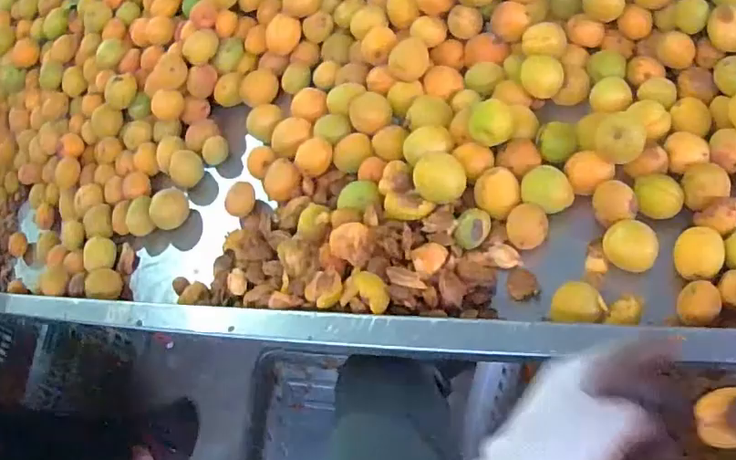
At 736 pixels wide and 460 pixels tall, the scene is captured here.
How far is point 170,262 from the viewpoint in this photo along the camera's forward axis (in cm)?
59.4

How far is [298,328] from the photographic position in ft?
1.44

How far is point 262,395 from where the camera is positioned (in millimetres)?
897

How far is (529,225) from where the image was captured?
445mm

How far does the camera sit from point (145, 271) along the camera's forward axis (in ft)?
1.96

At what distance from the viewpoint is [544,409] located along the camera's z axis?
0.26 meters

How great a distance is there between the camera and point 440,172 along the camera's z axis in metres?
0.47

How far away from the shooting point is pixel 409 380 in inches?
18.60

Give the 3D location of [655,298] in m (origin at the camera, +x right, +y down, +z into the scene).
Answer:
(0.234, 0.054, 0.414)

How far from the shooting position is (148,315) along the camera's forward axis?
507mm

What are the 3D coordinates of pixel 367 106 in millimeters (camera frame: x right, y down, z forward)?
(-6, -121, 556)
